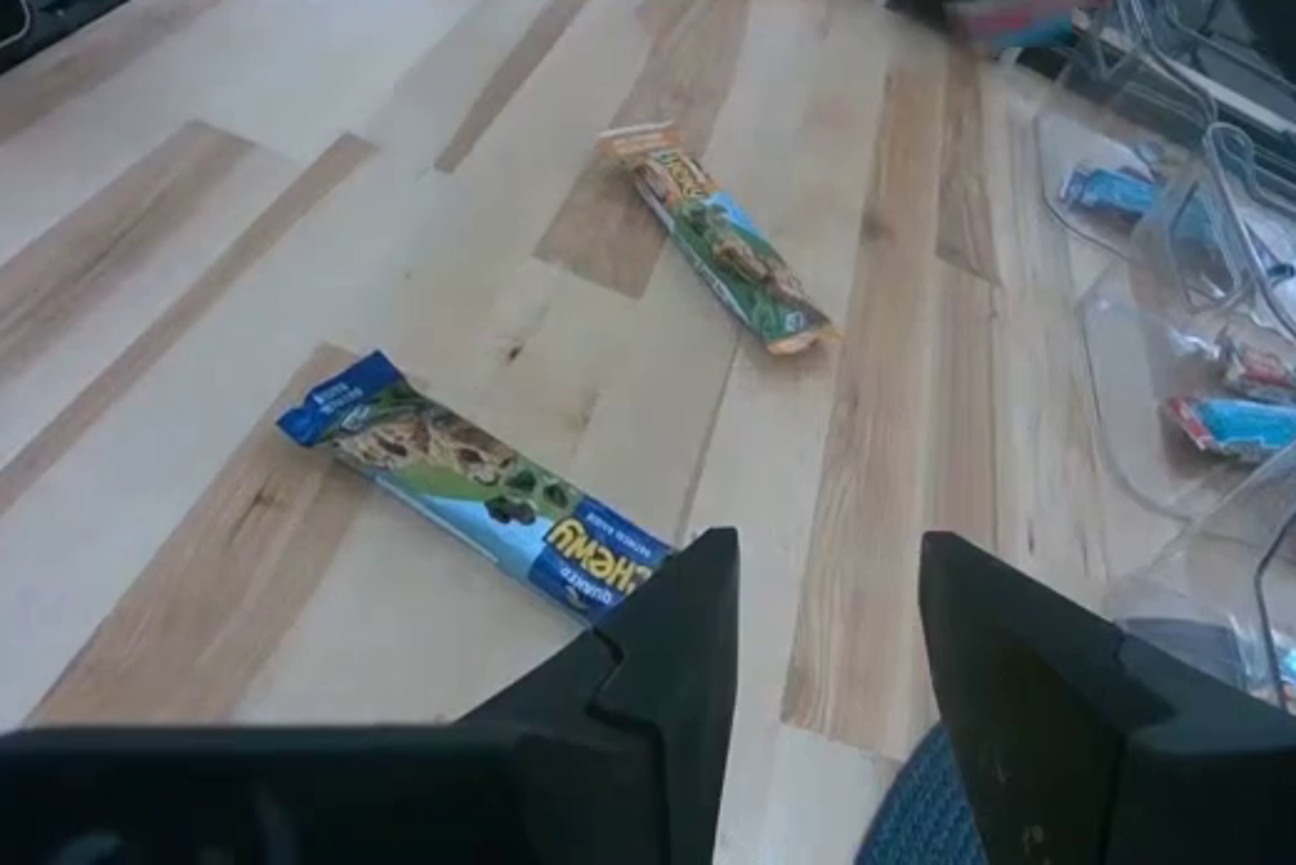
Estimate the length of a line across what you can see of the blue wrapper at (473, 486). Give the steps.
Real size ≈ 2.9 cm
Edges: (446, 527), (502, 444)
Size in pixels = √((502 − 446)² + (527 − 444)²) = 100 px
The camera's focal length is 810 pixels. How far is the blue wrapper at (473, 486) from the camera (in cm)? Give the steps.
Distance from the camera = focal length × real size ÷ size in pixels = 810 × 2.9 ÷ 100 = 23.5 cm
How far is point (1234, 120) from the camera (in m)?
0.699
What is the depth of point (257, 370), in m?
0.252
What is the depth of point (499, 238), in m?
0.322
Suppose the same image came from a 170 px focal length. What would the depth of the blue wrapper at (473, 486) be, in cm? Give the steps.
Distance from the camera = focal length × real size ÷ size in pixels = 170 × 2.9 ÷ 100 = 4.9 cm
